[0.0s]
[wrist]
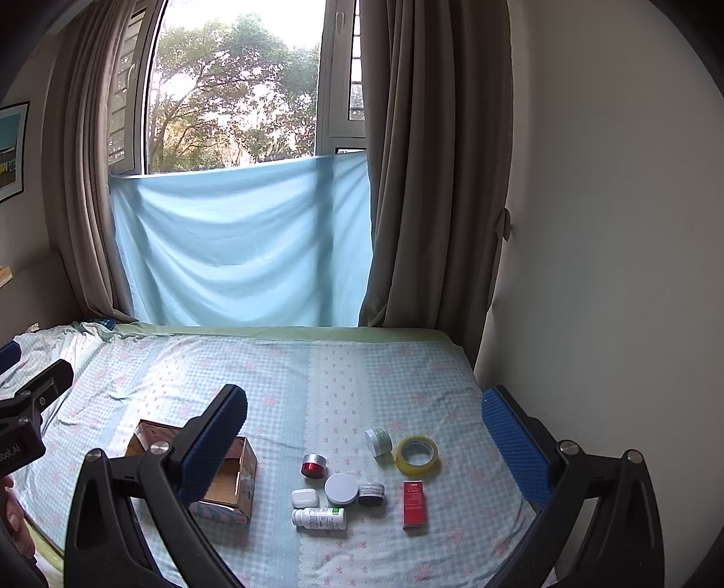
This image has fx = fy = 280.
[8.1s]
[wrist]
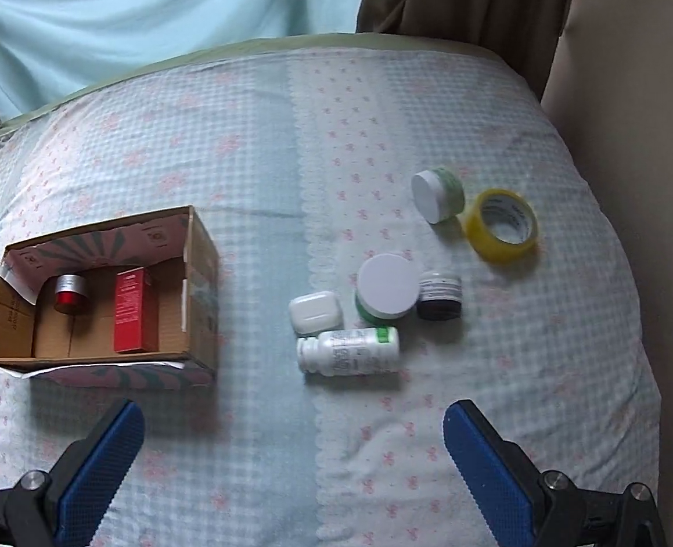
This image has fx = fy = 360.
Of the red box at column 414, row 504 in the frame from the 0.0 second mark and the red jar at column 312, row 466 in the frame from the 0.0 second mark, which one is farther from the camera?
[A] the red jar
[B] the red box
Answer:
[A] the red jar
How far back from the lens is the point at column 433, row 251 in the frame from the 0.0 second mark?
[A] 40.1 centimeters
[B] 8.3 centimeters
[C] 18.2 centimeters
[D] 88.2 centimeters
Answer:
[D] 88.2 centimeters
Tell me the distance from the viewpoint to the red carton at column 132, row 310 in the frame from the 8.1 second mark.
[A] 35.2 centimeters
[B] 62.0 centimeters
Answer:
[A] 35.2 centimeters
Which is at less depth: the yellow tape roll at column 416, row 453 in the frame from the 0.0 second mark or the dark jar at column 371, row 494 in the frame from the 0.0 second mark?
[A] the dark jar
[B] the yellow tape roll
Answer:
[A] the dark jar
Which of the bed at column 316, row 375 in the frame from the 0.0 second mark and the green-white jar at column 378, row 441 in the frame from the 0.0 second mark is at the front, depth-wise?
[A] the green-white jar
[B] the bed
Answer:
[A] the green-white jar
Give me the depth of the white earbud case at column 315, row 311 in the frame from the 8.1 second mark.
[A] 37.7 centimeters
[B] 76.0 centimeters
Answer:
[A] 37.7 centimeters
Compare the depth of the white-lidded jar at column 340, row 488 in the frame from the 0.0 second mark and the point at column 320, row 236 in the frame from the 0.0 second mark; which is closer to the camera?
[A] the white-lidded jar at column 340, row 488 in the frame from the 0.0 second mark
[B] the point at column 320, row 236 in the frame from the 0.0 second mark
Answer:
[A] the white-lidded jar at column 340, row 488 in the frame from the 0.0 second mark
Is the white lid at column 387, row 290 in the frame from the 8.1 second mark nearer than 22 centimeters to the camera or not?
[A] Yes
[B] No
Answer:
[B] No
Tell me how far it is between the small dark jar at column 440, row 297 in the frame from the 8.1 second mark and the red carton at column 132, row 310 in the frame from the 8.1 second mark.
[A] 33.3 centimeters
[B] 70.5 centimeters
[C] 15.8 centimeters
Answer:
[A] 33.3 centimeters
